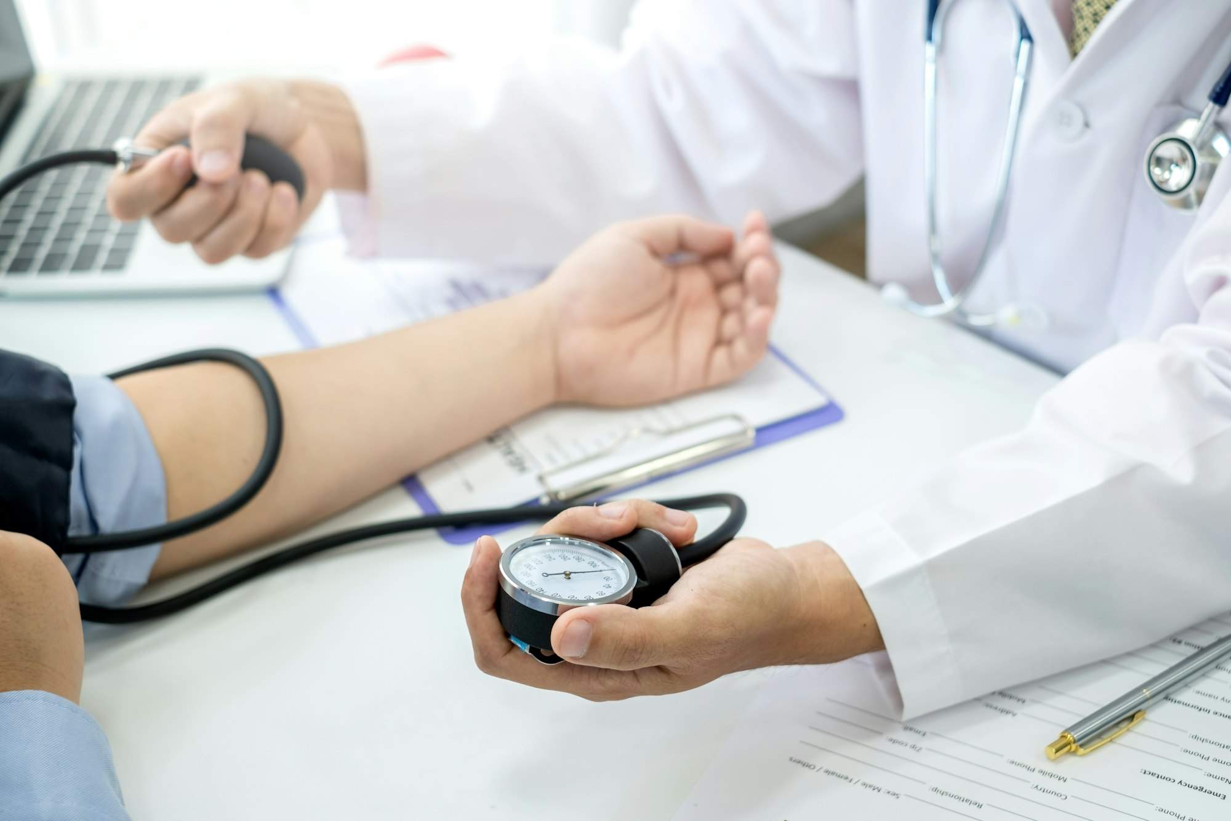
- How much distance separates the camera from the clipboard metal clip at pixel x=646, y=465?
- 29.5 in
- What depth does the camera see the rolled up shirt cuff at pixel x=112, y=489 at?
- 26.5 in
